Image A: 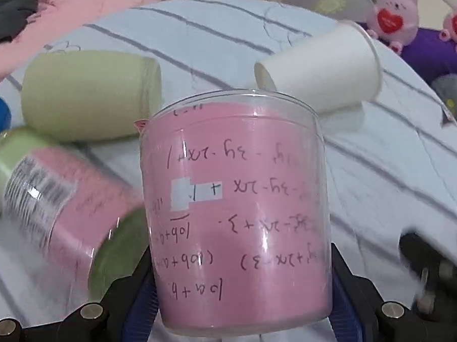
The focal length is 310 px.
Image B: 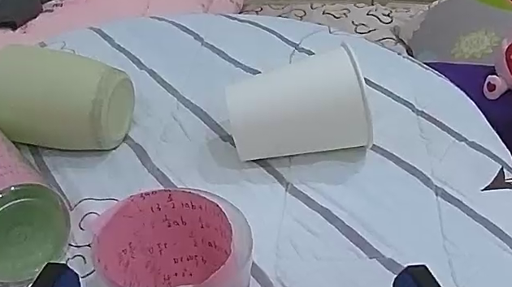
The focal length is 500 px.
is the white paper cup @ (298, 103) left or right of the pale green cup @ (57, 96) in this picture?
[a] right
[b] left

[a]

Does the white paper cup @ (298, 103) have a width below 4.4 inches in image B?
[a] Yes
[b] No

[a]

